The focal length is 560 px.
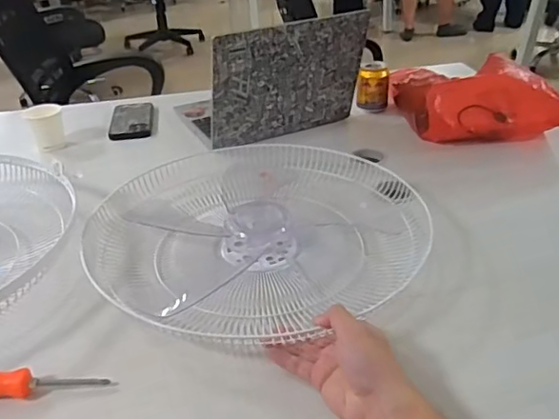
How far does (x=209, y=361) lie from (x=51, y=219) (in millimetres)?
383

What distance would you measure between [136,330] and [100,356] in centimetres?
4.8

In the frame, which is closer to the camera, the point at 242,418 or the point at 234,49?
the point at 242,418

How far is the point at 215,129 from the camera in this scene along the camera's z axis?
3.347ft

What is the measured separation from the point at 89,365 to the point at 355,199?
17.50 inches

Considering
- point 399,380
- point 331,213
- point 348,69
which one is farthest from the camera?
point 348,69

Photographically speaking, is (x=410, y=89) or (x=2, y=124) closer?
(x=410, y=89)

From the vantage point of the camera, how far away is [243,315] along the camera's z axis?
652mm

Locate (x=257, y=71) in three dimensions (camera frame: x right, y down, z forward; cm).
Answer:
(-3.8, -23.7, 97.0)

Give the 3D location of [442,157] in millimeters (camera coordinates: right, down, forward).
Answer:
(287, -91, 994)

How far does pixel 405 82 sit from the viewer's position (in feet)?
3.730

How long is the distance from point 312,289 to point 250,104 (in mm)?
450

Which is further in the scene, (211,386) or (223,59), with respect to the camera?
(223,59)

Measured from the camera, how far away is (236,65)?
937mm

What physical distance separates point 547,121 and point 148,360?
802 mm

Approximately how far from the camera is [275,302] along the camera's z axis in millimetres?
666

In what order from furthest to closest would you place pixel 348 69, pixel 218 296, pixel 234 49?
pixel 348 69 > pixel 234 49 > pixel 218 296

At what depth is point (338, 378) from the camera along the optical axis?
0.527 m

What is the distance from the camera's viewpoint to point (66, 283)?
2.368ft

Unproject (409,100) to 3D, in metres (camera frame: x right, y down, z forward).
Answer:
(0.257, -0.215, 1.110)

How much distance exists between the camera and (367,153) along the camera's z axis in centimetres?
101.0

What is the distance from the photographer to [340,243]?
75.9cm

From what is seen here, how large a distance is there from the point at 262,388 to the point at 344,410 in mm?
87
